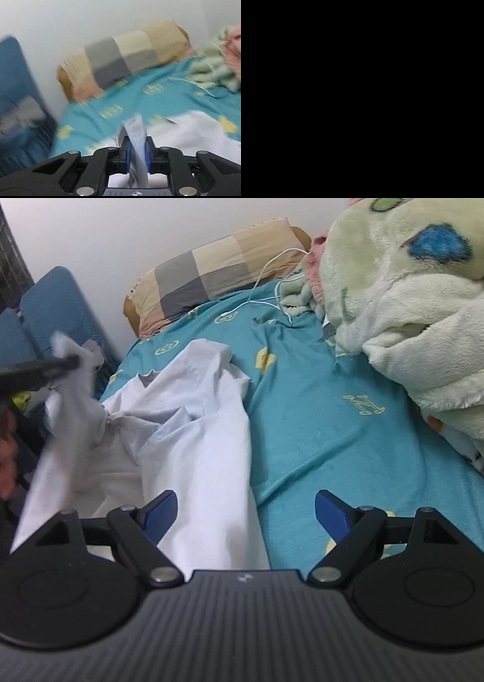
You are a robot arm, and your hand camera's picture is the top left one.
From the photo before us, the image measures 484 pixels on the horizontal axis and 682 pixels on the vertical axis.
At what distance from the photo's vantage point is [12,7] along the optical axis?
2.920 feet

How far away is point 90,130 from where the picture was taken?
51.7cm

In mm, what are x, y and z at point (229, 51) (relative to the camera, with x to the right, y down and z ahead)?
(327, -143, 443)

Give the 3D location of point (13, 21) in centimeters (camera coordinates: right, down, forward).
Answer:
(-72.0, -49.8, 92.5)

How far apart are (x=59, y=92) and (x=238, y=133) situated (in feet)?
3.39

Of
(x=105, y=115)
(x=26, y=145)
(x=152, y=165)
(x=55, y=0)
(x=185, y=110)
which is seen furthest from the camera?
(x=55, y=0)

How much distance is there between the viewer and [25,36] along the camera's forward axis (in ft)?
3.19

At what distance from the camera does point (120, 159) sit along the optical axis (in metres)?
0.10

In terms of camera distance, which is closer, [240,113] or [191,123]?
[191,123]

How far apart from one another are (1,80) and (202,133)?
117.6 centimetres

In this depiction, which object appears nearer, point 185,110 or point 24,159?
point 185,110

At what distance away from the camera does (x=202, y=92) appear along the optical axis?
50.5cm

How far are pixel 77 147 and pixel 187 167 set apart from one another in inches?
16.96

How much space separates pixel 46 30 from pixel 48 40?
70 mm

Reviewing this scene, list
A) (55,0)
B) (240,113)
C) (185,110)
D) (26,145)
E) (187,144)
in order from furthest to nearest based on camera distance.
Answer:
(55,0), (26,145), (185,110), (240,113), (187,144)

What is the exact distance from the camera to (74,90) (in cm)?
84.6

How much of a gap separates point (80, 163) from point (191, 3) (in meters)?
1.29

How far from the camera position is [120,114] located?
0.55m

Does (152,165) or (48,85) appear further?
(48,85)

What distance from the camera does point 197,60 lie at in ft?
2.05

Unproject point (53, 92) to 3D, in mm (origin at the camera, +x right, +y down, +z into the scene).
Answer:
(-442, -36, 1098)

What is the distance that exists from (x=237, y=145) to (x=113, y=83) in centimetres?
60.0

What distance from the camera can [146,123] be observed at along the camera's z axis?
454 millimetres
